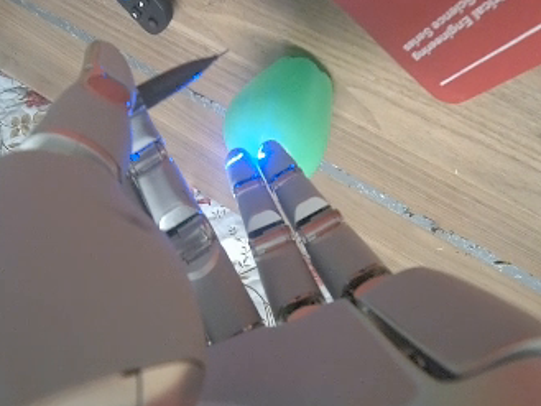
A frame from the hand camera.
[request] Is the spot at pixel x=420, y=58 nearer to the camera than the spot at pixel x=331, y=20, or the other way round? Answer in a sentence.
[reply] Of the two, the spot at pixel x=331, y=20 and the spot at pixel x=420, y=58, the one nearest the camera is the spot at pixel x=420, y=58.
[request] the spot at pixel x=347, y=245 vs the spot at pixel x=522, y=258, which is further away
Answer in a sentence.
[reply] In terms of distance to the camera, between the spot at pixel x=347, y=245 and the spot at pixel x=522, y=258 the larger belongs to the spot at pixel x=522, y=258.
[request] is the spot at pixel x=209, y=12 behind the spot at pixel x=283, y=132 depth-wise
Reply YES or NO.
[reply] YES.
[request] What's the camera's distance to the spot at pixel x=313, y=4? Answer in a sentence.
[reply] Judging by eye, the spot at pixel x=313, y=4 is 22.1 cm from the camera.
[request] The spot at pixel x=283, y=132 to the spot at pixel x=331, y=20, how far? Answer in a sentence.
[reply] The vector from the spot at pixel x=283, y=132 to the spot at pixel x=331, y=20 has a length of 6.2 cm.
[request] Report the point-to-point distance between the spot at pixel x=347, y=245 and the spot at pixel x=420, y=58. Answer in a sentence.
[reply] The distance separating the spot at pixel x=347, y=245 and the spot at pixel x=420, y=58 is roughly 9.1 cm.
